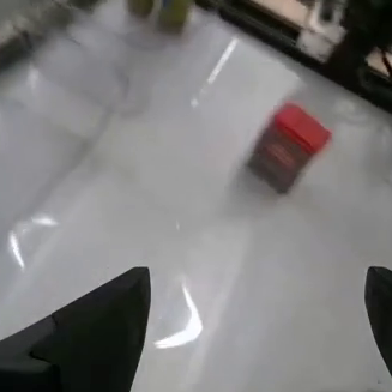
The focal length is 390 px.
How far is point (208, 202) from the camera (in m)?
0.43
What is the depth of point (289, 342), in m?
0.38
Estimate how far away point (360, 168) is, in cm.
54.0
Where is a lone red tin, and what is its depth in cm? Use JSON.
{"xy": [290, 143], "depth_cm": 41.6}
